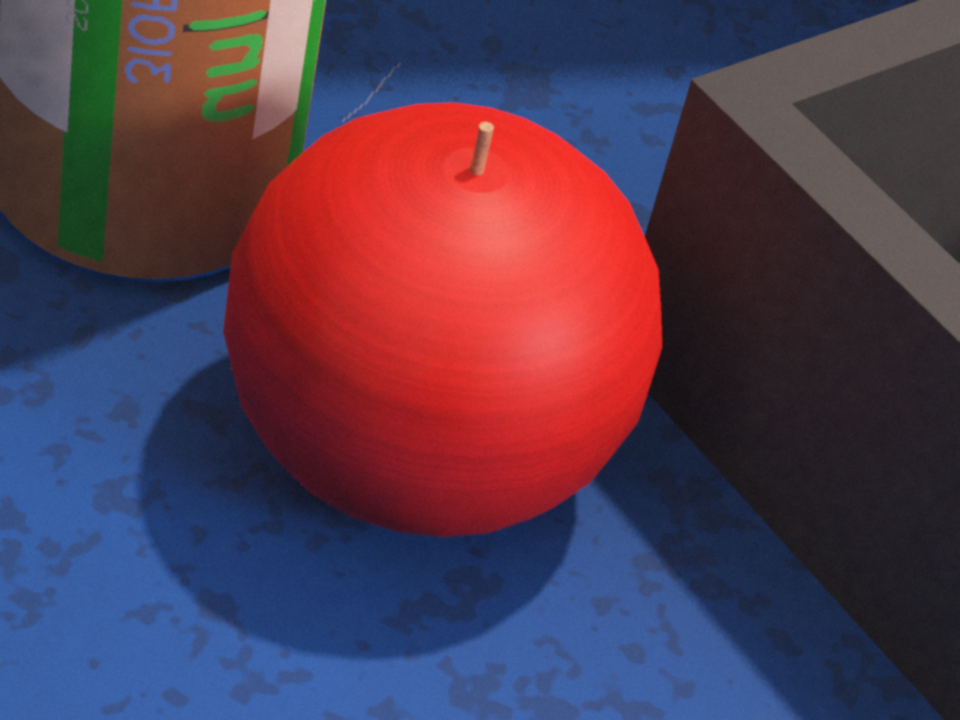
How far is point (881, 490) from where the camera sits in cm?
44.4

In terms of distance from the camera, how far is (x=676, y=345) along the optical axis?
0.483 m

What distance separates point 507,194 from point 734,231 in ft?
0.186

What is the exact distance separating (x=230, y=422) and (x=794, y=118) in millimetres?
125

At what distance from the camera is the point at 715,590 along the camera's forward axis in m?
0.464

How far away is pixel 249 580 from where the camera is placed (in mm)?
446

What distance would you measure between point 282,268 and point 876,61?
127 millimetres

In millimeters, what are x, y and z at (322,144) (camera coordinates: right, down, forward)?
(-29, -39, 437)

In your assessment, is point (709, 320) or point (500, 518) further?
point (709, 320)

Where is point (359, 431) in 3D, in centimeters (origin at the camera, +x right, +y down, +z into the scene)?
(-2.1, 1.2, 41.6)

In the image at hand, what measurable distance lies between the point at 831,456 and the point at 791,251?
4.1 cm

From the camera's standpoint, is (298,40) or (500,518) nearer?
(500,518)

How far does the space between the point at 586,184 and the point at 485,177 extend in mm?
21

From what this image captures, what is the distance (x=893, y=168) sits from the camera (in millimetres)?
492

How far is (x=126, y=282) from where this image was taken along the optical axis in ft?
1.621

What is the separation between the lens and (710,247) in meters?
0.463

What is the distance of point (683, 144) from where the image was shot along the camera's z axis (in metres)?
0.459

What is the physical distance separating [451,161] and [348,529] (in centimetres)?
8.0

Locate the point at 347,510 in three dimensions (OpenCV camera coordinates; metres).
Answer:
(-0.024, 0.028, 0.438)

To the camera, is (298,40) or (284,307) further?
(298,40)

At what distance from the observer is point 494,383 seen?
41.1cm
